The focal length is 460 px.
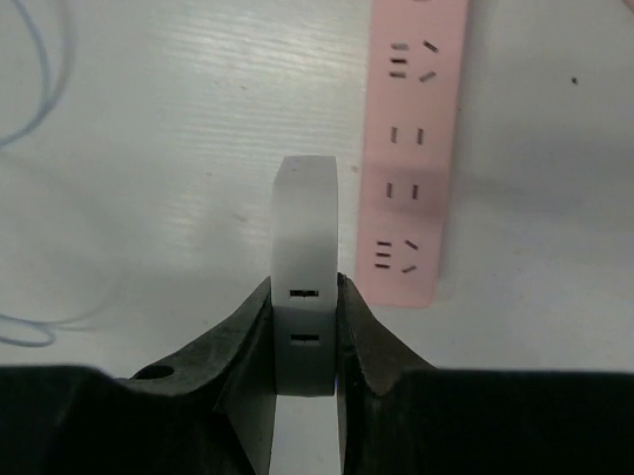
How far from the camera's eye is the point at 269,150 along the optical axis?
10.75 inches

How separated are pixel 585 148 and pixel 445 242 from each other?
3.50 inches

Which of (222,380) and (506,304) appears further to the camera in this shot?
(506,304)

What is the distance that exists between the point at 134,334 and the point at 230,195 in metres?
0.127

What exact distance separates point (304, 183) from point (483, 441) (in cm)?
9.1

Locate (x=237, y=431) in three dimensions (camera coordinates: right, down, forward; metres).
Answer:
(-0.008, 0.020, 0.049)

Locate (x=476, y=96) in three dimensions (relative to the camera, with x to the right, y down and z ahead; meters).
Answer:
(0.085, -0.076, 0.245)

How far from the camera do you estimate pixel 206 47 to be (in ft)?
0.865

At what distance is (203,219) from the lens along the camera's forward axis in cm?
29.3

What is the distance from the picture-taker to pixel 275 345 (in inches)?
3.58

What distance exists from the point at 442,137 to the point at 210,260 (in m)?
0.162

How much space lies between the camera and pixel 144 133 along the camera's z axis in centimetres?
28.4

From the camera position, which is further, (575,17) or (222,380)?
(575,17)

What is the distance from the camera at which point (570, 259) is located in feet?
0.847

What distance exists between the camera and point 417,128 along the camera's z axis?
229 millimetres

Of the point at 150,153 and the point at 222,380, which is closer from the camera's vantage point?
the point at 222,380

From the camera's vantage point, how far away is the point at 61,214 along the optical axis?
0.310 metres

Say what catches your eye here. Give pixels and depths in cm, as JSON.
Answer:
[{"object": "white adapter block", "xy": [307, 223], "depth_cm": 11.5}]
